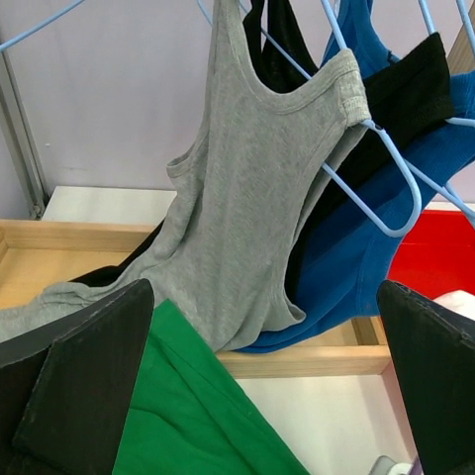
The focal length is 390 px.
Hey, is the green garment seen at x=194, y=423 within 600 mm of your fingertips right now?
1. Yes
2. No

1. Yes

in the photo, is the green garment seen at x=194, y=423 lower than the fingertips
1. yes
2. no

1. yes

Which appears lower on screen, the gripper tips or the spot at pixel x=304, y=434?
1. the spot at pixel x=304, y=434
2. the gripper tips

1. the spot at pixel x=304, y=434

